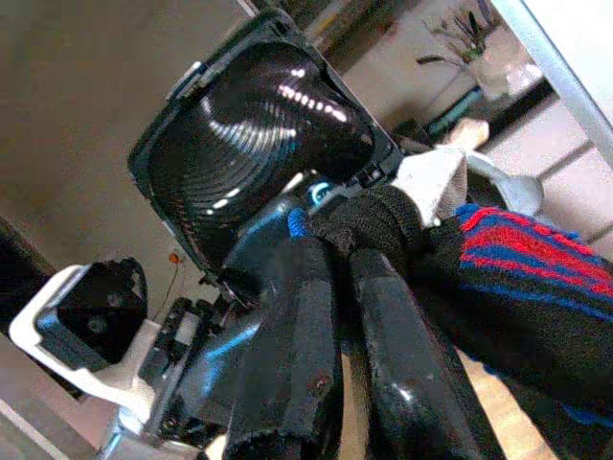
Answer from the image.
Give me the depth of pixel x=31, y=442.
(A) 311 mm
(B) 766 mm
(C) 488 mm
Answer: C
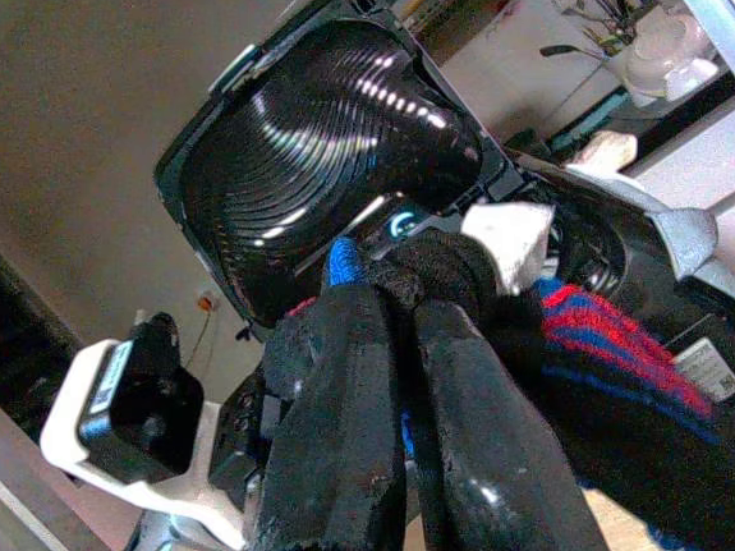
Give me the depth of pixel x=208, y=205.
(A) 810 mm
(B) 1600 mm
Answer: A
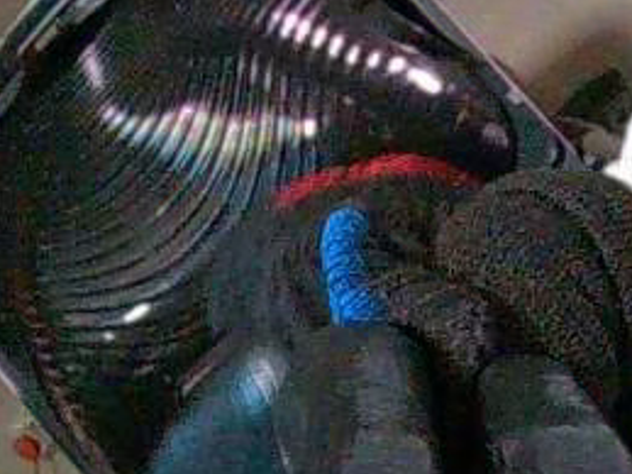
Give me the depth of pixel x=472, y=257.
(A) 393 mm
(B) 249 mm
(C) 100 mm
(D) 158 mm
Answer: C
